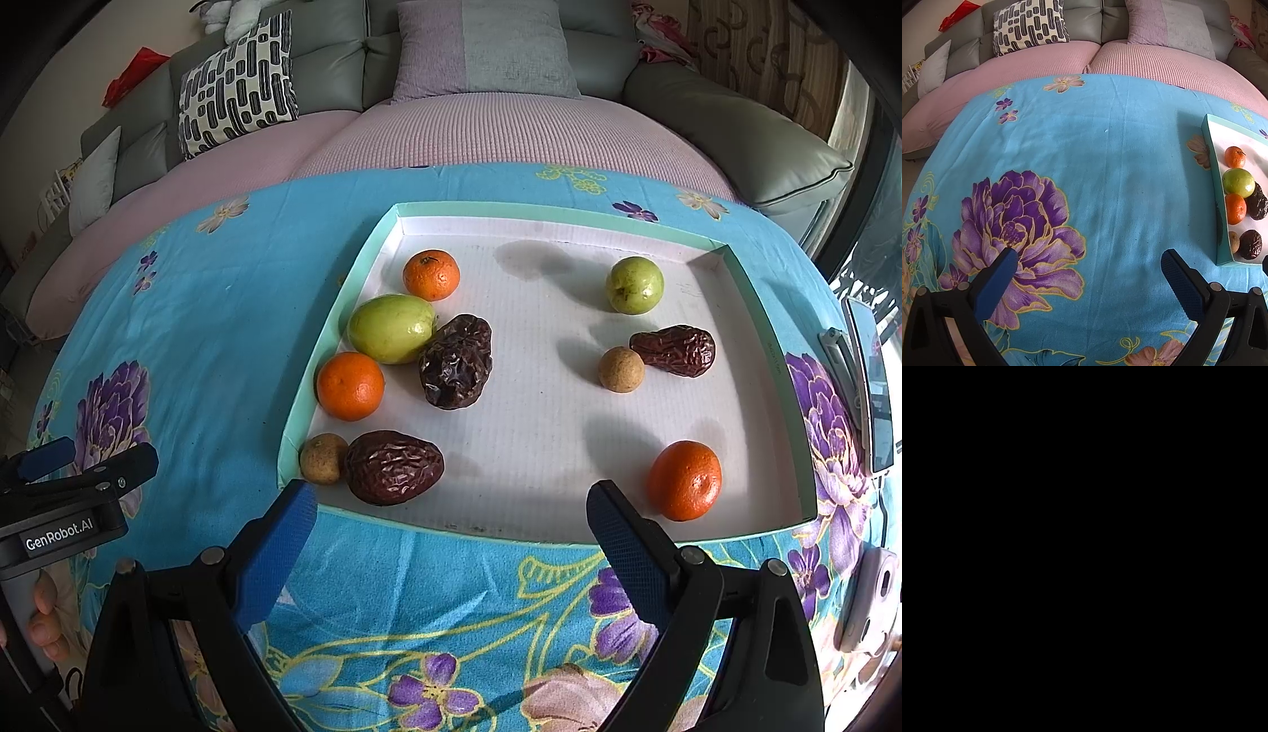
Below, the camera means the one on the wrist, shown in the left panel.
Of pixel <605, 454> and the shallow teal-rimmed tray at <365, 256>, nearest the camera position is pixel <605, 454>.
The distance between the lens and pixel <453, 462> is 17.1 cm.
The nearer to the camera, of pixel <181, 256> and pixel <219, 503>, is pixel <219, 503>.
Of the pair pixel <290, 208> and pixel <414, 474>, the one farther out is pixel <290, 208>.
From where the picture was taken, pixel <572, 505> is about 15.5 cm away.
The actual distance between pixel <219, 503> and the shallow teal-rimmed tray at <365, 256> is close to 19.0 cm.
